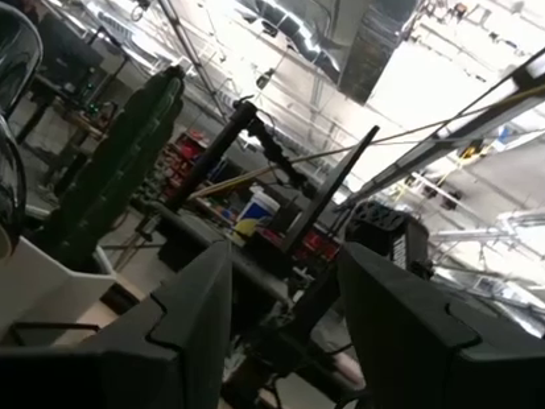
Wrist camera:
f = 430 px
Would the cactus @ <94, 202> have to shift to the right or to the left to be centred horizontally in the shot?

right

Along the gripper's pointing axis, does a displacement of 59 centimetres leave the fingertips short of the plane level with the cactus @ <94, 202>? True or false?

false

